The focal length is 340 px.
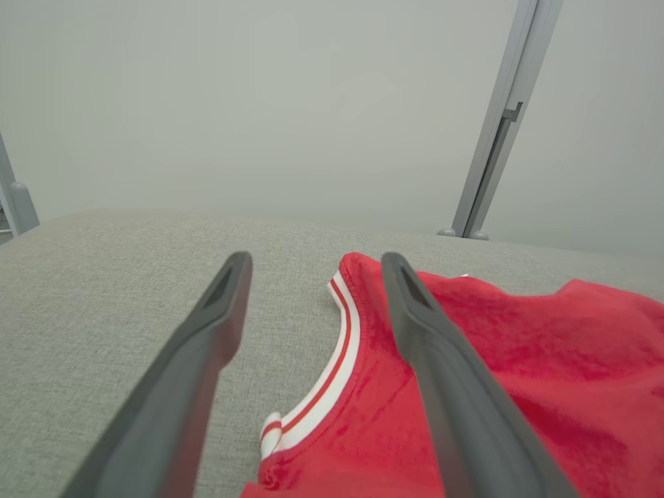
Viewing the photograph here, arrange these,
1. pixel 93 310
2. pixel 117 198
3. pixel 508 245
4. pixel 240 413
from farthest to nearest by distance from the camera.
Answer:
pixel 117 198 → pixel 508 245 → pixel 93 310 → pixel 240 413

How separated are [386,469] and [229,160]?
64.8cm

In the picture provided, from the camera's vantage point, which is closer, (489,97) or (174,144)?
(489,97)

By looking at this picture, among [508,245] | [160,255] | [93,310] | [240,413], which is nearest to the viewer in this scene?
[240,413]

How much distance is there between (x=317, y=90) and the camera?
2.006 ft

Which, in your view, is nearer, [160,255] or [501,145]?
[160,255]

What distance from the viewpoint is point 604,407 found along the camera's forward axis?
17.9cm

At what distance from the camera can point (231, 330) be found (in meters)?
0.08

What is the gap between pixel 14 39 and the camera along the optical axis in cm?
59.3

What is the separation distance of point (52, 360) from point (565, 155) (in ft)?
2.63

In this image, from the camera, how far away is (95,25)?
0.57 meters

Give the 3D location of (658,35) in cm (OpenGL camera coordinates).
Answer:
(53.9, 35.2, -52.7)

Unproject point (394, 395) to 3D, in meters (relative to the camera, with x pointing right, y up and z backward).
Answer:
(0.037, -0.088, -0.203)

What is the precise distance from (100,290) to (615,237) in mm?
922

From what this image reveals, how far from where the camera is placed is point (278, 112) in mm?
636

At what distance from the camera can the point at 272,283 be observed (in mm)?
302

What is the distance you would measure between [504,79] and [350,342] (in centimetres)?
57.6

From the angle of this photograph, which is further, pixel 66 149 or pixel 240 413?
pixel 66 149

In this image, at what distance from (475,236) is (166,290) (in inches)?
25.62

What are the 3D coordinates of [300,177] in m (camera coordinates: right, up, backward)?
(-0.066, 0.148, -0.702)

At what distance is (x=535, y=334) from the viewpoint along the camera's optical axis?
20.6 cm

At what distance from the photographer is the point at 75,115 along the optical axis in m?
0.67

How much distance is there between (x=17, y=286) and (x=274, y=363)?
242mm
